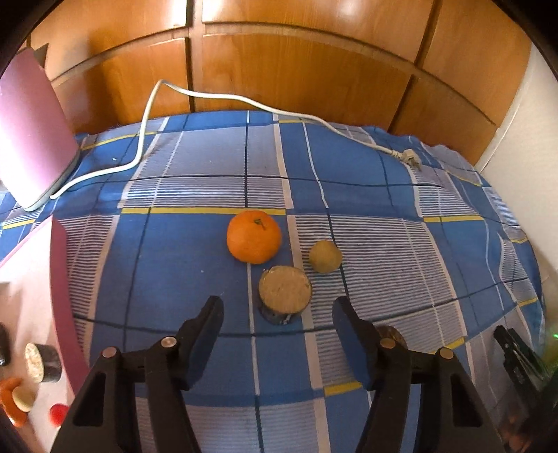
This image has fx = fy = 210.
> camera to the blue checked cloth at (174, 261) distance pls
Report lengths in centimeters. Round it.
15 centimeters
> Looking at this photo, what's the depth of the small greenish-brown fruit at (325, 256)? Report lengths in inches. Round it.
6 inches
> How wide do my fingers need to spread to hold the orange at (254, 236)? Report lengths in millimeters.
40 millimeters
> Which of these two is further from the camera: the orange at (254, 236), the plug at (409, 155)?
The plug
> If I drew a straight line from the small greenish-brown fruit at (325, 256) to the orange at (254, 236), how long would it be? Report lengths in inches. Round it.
2 inches
